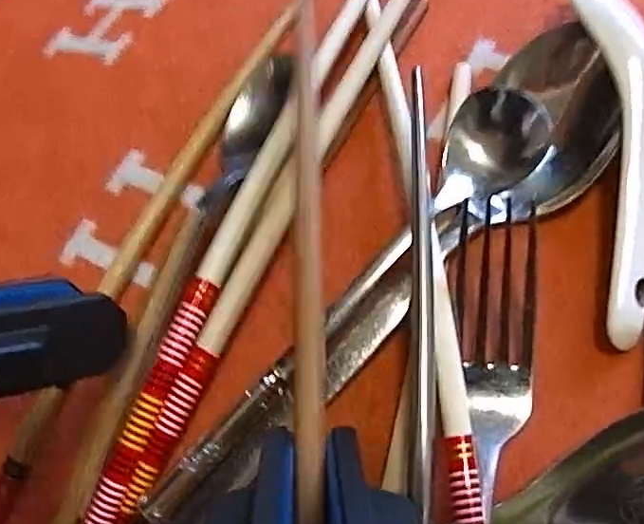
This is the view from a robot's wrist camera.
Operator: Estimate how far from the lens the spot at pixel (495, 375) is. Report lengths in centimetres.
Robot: ~13.0 centimetres
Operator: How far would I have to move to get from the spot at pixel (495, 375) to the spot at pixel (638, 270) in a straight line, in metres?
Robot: ~0.044 metres
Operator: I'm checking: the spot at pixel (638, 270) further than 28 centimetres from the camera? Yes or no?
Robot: no
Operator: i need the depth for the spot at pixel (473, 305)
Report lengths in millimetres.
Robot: ~139 millimetres
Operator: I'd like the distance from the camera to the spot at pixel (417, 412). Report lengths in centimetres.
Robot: ~12.5 centimetres
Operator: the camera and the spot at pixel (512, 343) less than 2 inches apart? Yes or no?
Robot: no
